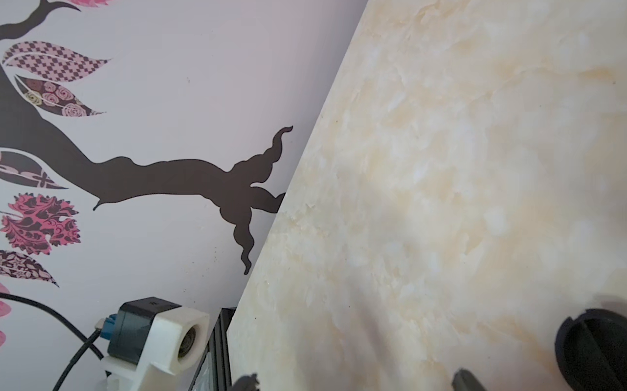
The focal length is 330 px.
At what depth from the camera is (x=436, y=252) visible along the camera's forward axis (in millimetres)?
213

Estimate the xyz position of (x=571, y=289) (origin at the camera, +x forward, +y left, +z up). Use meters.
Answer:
(0.137, -0.120, -0.041)

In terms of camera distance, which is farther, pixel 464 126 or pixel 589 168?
pixel 464 126

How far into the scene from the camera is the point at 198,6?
1.369 feet

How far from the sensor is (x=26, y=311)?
1.649 ft

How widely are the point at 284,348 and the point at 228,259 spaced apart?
23.3 cm

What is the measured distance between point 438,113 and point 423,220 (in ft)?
0.264

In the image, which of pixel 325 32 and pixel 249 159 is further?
pixel 249 159

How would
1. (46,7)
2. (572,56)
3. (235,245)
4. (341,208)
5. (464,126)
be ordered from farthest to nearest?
(235,245), (46,7), (341,208), (464,126), (572,56)

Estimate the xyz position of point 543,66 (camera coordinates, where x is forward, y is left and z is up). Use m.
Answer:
(0.179, -0.135, 0.071)

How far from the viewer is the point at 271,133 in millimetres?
501

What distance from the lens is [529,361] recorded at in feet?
0.477

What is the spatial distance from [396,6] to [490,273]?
285 millimetres

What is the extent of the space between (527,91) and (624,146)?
0.064 meters

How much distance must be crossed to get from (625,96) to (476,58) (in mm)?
105

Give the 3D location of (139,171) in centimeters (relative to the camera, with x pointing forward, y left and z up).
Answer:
(47.2, 22.8, 2.9)

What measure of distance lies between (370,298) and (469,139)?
0.137 meters

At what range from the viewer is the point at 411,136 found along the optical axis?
0.269 m

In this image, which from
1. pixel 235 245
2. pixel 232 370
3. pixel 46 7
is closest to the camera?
pixel 46 7

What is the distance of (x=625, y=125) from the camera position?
0.442ft

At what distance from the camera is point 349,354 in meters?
0.266

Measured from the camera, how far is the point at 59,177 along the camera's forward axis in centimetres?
44.9
